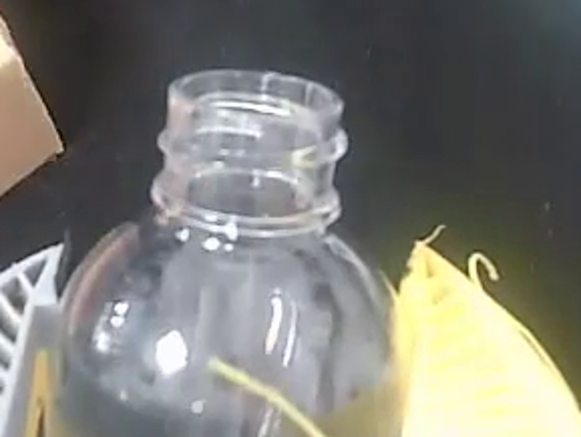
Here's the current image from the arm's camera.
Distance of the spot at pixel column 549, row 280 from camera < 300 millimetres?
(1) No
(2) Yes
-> 2
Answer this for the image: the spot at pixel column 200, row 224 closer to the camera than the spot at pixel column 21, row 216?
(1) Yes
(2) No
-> 1
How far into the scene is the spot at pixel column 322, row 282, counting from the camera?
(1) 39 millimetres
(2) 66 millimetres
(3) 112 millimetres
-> 3
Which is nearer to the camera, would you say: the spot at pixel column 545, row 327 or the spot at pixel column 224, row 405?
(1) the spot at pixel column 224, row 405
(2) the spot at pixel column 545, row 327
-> 1
